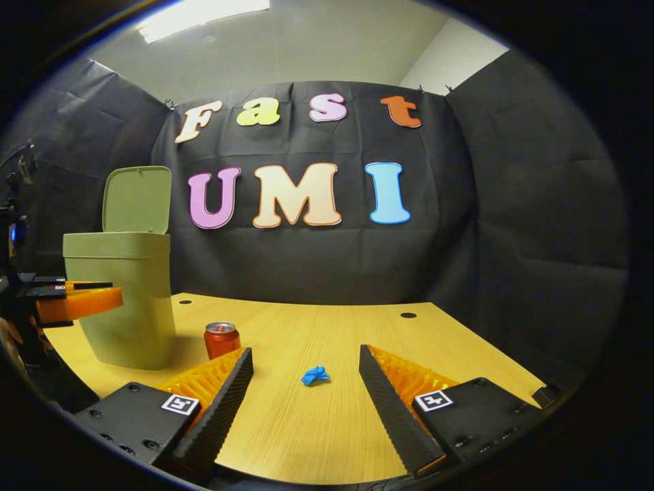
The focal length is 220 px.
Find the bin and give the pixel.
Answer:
(122, 300)

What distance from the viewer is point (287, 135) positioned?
2.797 feet

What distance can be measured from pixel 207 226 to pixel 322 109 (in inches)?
31.33

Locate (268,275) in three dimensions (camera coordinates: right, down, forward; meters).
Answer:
(-0.225, 0.131, 0.837)

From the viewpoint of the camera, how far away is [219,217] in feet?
2.848

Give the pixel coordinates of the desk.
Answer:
(305, 436)

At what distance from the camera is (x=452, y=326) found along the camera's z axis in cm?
49.9

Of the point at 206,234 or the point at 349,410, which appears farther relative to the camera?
the point at 206,234

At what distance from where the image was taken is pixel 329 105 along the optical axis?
2.758 ft

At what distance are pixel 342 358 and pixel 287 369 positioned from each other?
0.111m

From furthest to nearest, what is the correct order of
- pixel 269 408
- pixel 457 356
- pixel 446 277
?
pixel 446 277, pixel 457 356, pixel 269 408

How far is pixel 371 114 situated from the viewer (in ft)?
2.686

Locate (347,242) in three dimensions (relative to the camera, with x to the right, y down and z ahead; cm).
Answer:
(7.4, -1.5, 81.1)

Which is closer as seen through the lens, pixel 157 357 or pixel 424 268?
pixel 157 357

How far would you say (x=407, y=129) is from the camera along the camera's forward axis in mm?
799

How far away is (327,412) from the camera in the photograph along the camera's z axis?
211 mm

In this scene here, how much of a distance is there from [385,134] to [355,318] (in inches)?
31.79

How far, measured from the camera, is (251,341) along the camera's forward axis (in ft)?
1.445

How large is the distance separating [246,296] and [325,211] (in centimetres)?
50.0
